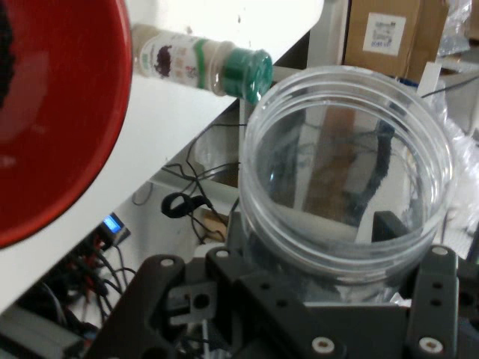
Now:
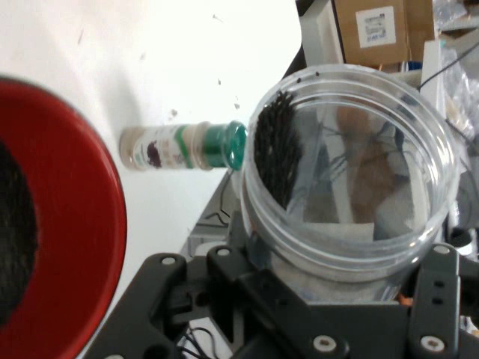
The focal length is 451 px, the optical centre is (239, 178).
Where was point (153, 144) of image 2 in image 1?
[166, 48]
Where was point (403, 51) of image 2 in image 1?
[401, 67]
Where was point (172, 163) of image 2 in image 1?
[182, 75]
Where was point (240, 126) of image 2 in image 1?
[268, 58]
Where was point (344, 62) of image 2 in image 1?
[344, 61]
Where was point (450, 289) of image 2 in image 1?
on the gripper
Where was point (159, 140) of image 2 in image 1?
[174, 46]
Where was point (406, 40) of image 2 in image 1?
[408, 56]
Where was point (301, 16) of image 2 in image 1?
out of view
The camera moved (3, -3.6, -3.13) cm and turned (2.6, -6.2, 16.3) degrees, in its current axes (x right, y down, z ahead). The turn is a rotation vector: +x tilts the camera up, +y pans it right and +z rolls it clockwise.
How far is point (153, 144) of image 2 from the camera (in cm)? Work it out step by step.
In image 1: (166, 48)
Lens distortion: small
With the camera's turn undone = (166, 48) rotated by (-2.6, 6.2, -16.3) degrees = (186, 90)
Parallax in y = 90 − 144 = -54 px
Pixels from centre = 90 − 178 = -88 px
Depth = (focal length × move down − pixels from centre × move ahead) / parallax = (451 × (-3.6) − (-88) × (-3.13)) / (-54) = (-1623.6 − 275.44) / (-54) = -1899.04 / (-54) = 35.2 cm
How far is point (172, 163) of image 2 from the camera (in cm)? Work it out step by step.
In image 1: (182, 75)
Lens distortion: small
With the camera's turn undone = (182, 75) rotated by (-2.6, 6.2, -16.3) degrees = (208, 110)
Parallax in y = 110 − 163 = -53 px
Pixels from centre = 110 − 178 = -68 px
Depth = (focal length × move down − pixels from centre × move ahead) / parallax = (451 × (-3.6) − (-68) × (-3.13)) / (-53) = (-1623.6 − 212.84) / (-53) = -1836.44 / (-53) = 34.6 cm
